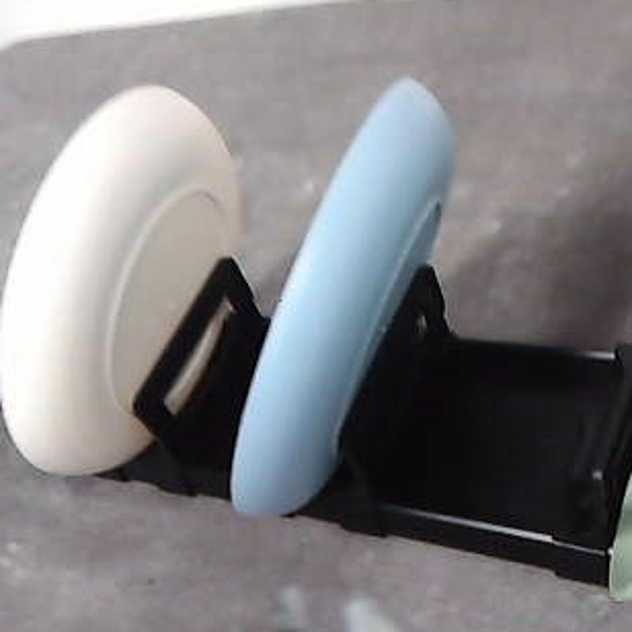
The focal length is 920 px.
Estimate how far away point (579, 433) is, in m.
0.436
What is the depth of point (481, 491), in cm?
43.8
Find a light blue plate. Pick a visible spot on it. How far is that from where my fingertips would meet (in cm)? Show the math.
Where the fingertips would meet: at (327, 623), depth ~ 13.4 cm
Light blue plate: at (374, 230), depth ~ 31.7 cm
Ahead = object depth - fingertip depth = 31.7 - 13.4 = 18.3 cm
Right of the fingertips ~ 1.6 cm
Down from the fingertips ~ -9.9 cm
Straight-line distance = sqrt(ahead**2 + right**2 + down**2) = sqrt(18.3**2 + 1.6**2 + (-9.9)**2) = 20.9 cm
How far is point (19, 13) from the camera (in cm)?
94.2
